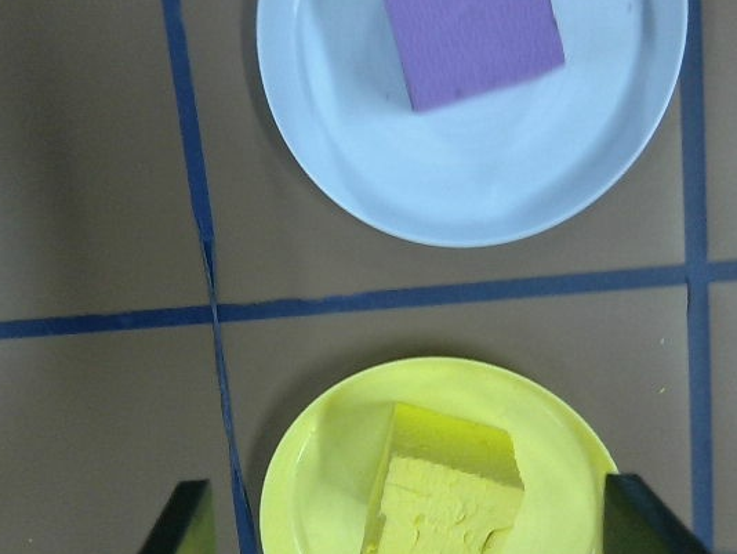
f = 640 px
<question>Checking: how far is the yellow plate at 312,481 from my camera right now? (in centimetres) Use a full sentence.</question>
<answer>The yellow plate at 312,481 has a depth from the camera of 33.9 centimetres.</answer>
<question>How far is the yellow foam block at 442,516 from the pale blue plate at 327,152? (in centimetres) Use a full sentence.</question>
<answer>From the yellow foam block at 442,516 to the pale blue plate at 327,152 it is 17.3 centimetres.</answer>
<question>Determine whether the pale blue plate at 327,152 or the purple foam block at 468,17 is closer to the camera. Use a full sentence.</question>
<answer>Comparing the pale blue plate at 327,152 and the purple foam block at 468,17, the smaller distance from the camera belongs to the purple foam block.</answer>
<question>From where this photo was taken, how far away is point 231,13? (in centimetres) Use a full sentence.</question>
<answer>From the lens, point 231,13 is about 31.3 centimetres away.</answer>
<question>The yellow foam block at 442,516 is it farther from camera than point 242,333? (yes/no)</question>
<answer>No</answer>
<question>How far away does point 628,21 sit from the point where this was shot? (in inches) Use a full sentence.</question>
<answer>The camera is separated from point 628,21 by 11.3 inches.</answer>
